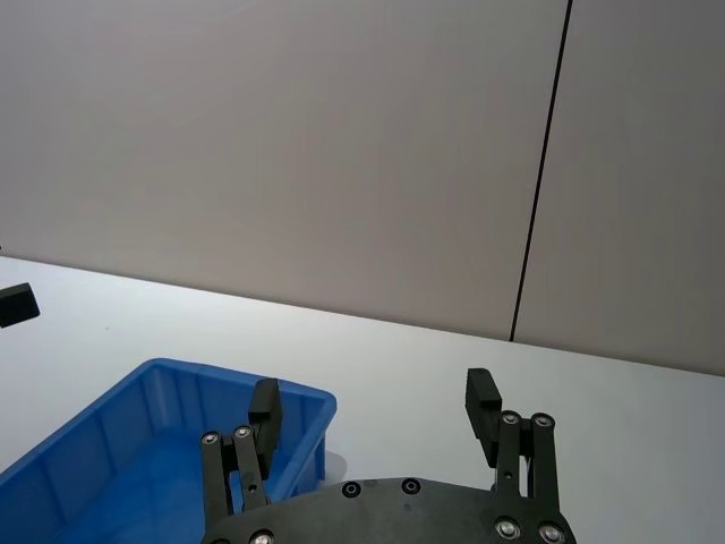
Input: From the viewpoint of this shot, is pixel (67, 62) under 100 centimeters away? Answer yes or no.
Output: Yes.
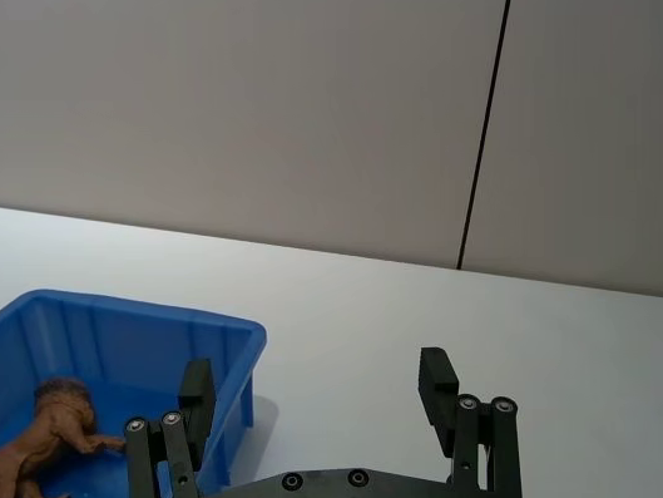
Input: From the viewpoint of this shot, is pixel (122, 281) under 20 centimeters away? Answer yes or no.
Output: No.
